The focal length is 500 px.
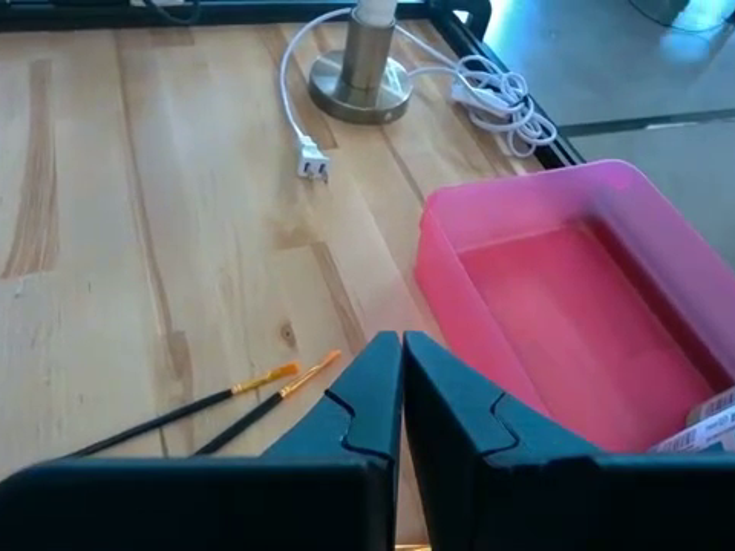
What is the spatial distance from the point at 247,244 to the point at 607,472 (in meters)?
0.34

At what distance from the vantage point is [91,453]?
0.849 ft

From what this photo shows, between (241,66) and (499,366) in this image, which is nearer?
(499,366)

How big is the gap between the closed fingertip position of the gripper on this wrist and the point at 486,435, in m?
0.05

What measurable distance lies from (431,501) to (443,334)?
0.836ft

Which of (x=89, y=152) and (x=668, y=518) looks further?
(x=89, y=152)

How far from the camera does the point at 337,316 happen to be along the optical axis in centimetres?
33.5

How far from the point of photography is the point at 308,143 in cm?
40.5

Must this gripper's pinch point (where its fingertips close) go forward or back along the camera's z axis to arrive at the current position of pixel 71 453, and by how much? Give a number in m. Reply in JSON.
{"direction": "forward", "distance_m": 0.148}

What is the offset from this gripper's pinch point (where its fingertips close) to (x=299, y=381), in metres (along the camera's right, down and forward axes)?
(-0.051, 0.047, 0.191)

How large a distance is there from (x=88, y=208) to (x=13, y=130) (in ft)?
0.34

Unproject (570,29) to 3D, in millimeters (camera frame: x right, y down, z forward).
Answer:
(1050, -1272, 2555)

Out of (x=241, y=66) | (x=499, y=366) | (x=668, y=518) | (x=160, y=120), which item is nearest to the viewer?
(x=668, y=518)

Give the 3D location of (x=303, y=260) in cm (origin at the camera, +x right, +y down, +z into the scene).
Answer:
(-4.5, -1.1, 35.6)

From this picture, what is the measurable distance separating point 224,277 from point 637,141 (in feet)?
7.21

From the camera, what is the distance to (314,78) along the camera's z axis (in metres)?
0.46

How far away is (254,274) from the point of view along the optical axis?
0.34 m

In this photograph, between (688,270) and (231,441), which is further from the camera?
(688,270)

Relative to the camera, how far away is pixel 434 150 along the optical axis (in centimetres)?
45.2

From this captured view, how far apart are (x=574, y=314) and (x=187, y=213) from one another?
0.969 feet

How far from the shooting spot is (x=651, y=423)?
0.33m

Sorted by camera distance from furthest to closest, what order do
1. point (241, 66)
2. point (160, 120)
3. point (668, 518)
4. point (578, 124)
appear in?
1. point (578, 124)
2. point (241, 66)
3. point (160, 120)
4. point (668, 518)

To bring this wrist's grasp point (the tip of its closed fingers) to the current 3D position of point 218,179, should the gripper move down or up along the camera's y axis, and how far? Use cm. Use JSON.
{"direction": "up", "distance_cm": 9.2}

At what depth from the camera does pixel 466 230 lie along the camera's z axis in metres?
0.37

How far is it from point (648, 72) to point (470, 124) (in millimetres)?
2476

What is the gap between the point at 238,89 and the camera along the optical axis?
1.494 ft

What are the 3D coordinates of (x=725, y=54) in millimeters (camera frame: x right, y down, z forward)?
(1942, -1202, 2681)
